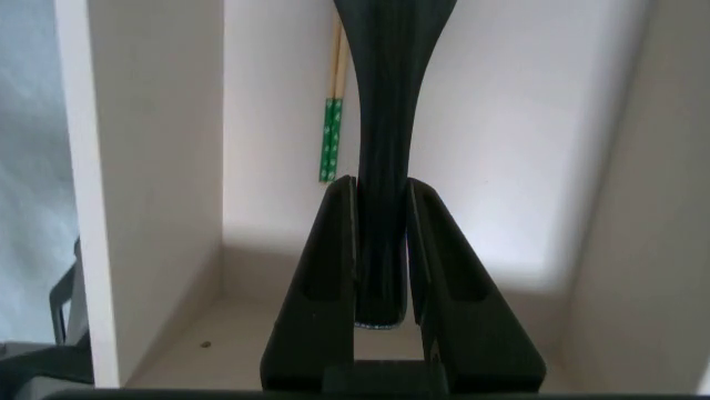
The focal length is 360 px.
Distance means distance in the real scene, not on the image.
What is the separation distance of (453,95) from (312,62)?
124 millimetres

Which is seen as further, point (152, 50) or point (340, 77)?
point (340, 77)

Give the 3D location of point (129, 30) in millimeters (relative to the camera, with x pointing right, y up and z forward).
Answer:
(-130, 99, 209)

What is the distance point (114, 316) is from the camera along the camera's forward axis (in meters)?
0.228

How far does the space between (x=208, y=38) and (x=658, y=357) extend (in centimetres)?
37.7

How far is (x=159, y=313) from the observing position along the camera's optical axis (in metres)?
0.272

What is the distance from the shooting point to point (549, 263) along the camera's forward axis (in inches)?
13.17

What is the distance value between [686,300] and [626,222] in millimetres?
73

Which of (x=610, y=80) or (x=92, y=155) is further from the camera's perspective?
(x=610, y=80)

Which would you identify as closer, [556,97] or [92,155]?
[92,155]

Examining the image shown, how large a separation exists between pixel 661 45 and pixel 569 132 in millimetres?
83

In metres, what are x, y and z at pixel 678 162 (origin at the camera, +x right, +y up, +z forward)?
(0.201, 0.023, 0.222)

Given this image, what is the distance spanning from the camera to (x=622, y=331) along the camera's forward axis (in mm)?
248

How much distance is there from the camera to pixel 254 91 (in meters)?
0.320

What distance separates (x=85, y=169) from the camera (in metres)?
0.200

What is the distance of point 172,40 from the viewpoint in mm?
247

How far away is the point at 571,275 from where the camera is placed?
0.320m
